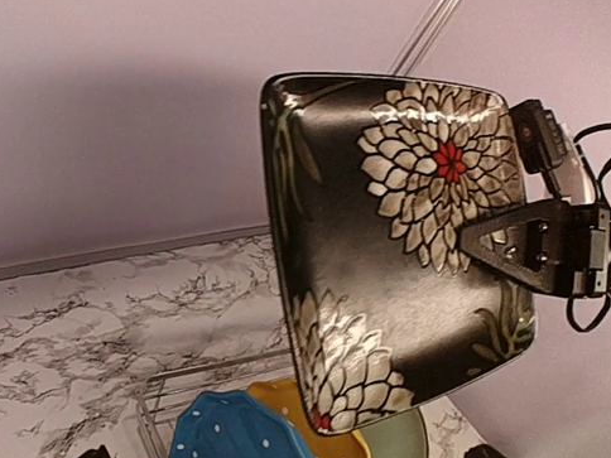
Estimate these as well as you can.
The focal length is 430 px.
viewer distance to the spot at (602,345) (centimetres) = 61.1
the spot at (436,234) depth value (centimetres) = 24.7
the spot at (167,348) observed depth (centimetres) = 53.7
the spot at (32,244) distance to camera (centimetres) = 50.6
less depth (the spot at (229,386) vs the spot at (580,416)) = spot at (229,386)
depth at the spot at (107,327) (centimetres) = 51.2
